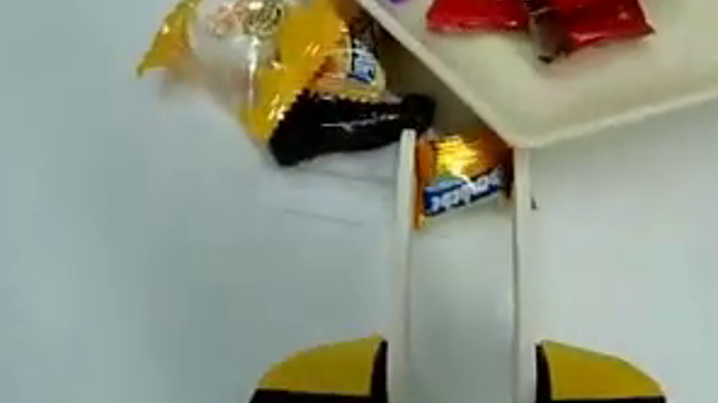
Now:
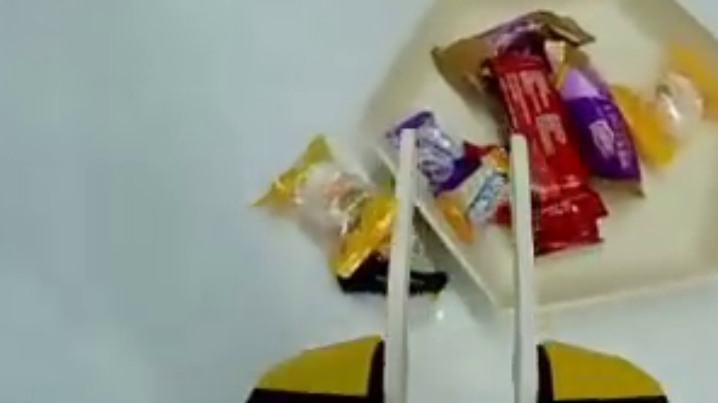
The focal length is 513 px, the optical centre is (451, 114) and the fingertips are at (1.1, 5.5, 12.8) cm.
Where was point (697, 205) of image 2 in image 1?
out of view
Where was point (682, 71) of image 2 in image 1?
out of view
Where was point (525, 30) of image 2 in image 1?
out of view
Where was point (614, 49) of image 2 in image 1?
out of view
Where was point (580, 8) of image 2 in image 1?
out of view
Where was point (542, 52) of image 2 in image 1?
out of view
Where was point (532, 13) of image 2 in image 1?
out of view
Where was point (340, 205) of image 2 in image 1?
[246, 29]
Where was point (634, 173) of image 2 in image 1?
out of view
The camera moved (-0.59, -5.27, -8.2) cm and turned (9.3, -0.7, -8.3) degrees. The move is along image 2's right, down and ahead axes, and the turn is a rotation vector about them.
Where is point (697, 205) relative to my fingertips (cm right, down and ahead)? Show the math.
Match in image 1: out of view, so can't triangulate
Estimated depth ≈ 24.4 cm
Right of the camera ≈ 12.9 cm
Down from the camera ≈ 4.7 cm
From the fingertips = (right, down, depth) − fingertips = (12.9, 4.7, 24.4) − (1.1, 5.5, 12.8) = (11.8, -0.8, 11.6) cm
Is that point where the fingertips would close? no
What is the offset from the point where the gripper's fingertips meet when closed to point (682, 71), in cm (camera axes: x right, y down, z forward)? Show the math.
Match in image 1: out of view, so can't triangulate
Estimated depth ≈ 27.8 cm
Right of the camera ≈ 13.6 cm
Down from the camera ≈ -2.5 cm
From the fingertips = (right, down, depth) − fingertips = (13.6, -2.5, 27.8) − (1.1, 5.5, 12.8) = (12.5, -8.0, 15.0) cm
Is that point where the fingertips would close? no
